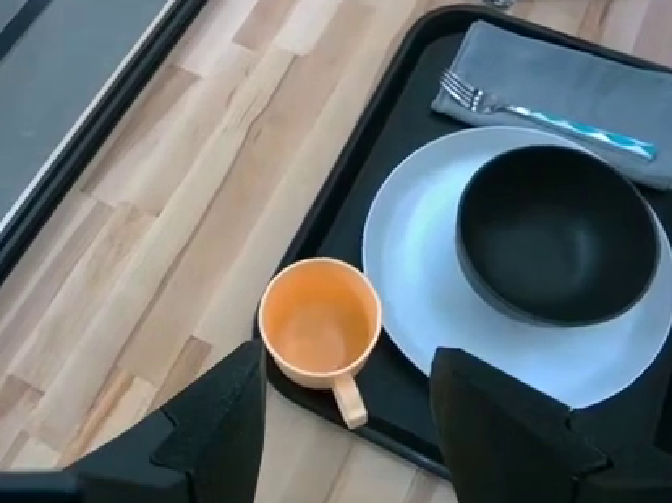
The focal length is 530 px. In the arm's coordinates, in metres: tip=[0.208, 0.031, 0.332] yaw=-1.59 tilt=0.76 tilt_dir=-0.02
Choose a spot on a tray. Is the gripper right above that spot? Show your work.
Tray: at (654, 414)
Where the gripper would land: (315, 464)
Error right in the image: about 0.275 m
Error up in the image: about 0.036 m
Image right, in the arm's axes = (cos(yaw), sin(yaw)) = (cos(-1.59), sin(-1.59)) = (-0.019, -1.000)
Image up, in the arm's axes = (-sin(yaw), cos(yaw)) = (1.000, -0.019)
Move = error right * image right + error up * image up = 0.275 * (-0.019, -1.000) + 0.036 * (1.000, -0.019) = (0.031, -0.276) m
New position = tip + move = (0.208, 0.031) + (0.031, -0.276) = (0.239, -0.245) m
Distance to move = sqrt(0.031^2 + (-0.276)^2) = 0.278 m
Lined up (within 0.02 m)? 0.278 >= 0.02, so no
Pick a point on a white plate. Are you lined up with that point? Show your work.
White plate: at (575, 363)
Where the gripper would land: (315, 464)
Error right in the image: about 0.218 m
Error up in the image: about 0.078 m
Image right, in the arm's axes = (cos(yaw), sin(yaw)) = (cos(-1.59), sin(-1.59)) = (-0.019, -1.000)
Image up, in the arm's axes = (-sin(yaw), cos(yaw)) = (1.000, -0.019)
Move = error right * image right + error up * image up = 0.218 * (-0.019, -1.000) + 0.078 * (1.000, -0.019) = (0.074, -0.219) m
New position = tip + move = (0.208, 0.031) + (0.074, -0.219) = (0.282, -0.188) m
Distance to move = sqrt(0.074^2 + (-0.219)^2) = 0.231 m
Lined up (within 0.02 m)? 0.231 >= 0.02, so no
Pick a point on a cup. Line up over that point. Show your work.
Cup: at (319, 316)
Where the gripper would land: (315, 464)
Error right in the image: about 0.004 m
Error up in the image: about 0.115 m
Image right, in the arm's axes = (cos(yaw), sin(yaw)) = (cos(-1.59), sin(-1.59)) = (-0.019, -1.000)
Image up, in the arm's axes = (-sin(yaw), cos(yaw)) = (1.000, -0.019)
Move = error right * image right + error up * image up = 0.004 * (-0.019, -1.000) + 0.115 * (1.000, -0.019) = (0.115, -0.006) m
New position = tip + move = (0.208, 0.031) + (0.115, -0.006) = (0.323, 0.025) m
Distance to move = sqrt(0.115^2 + (-0.006)^2) = 0.115 m
Already lined up (within 0.02 m)? 0.115 >= 0.02, so no
